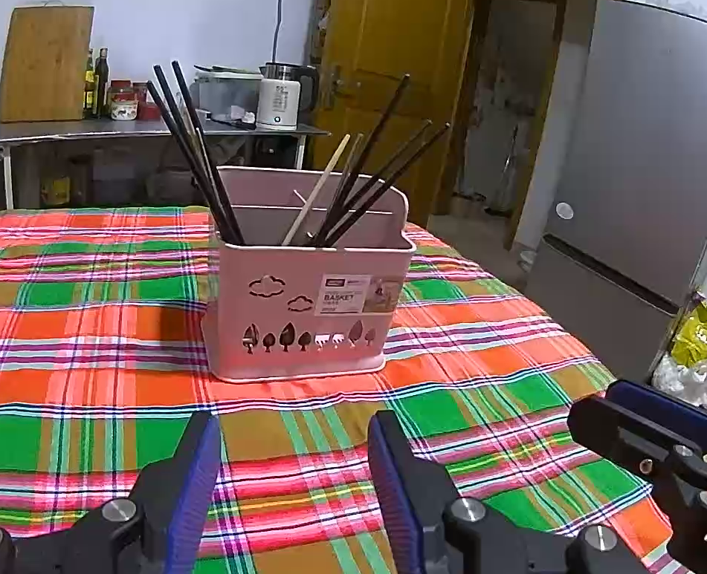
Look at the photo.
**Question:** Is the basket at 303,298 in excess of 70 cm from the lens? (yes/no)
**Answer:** No

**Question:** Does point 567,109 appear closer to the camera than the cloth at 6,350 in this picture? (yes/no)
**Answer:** No

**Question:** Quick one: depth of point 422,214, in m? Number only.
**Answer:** 2.418

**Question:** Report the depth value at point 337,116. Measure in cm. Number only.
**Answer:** 174.6

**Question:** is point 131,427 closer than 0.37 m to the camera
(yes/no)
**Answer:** Yes

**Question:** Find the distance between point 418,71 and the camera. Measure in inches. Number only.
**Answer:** 75.9

